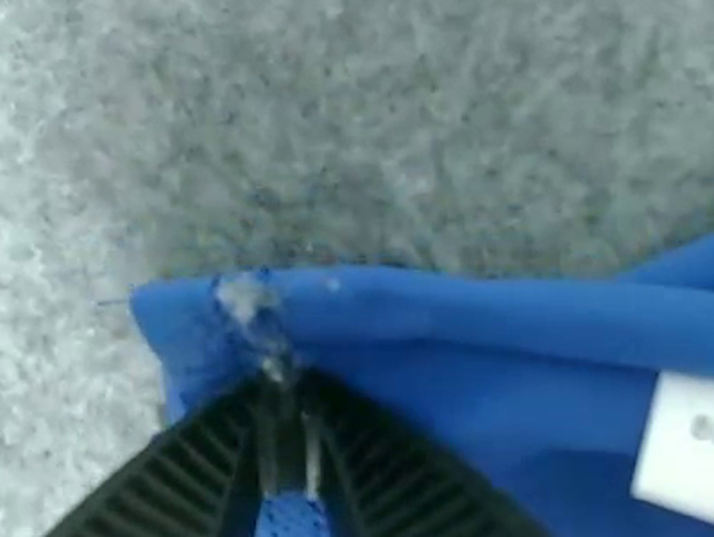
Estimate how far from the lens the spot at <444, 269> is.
0.116 m or so.
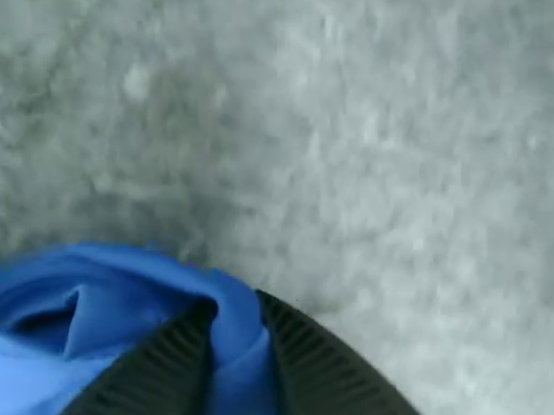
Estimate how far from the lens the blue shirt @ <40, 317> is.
0.125 m or so.
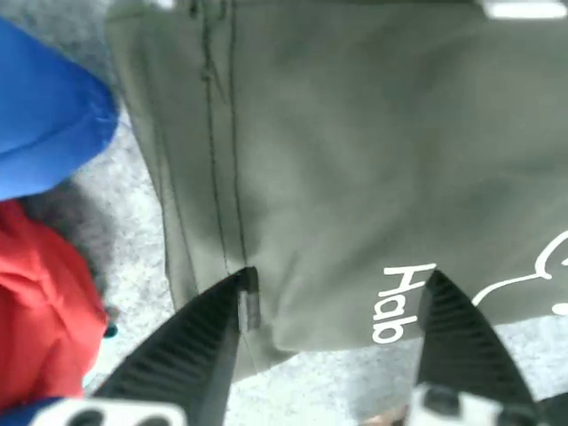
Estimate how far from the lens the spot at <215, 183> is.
0.126 m or so.
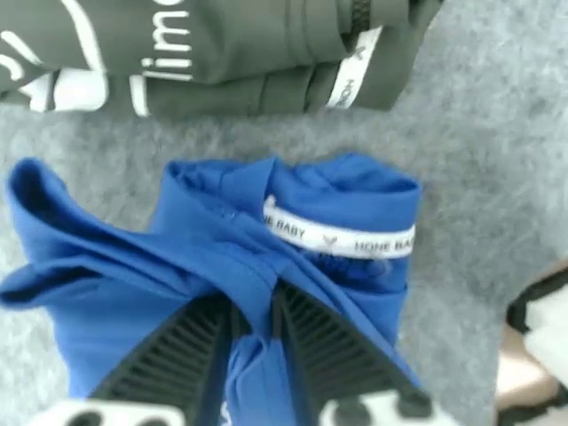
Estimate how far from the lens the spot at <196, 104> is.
0.165 m or so.
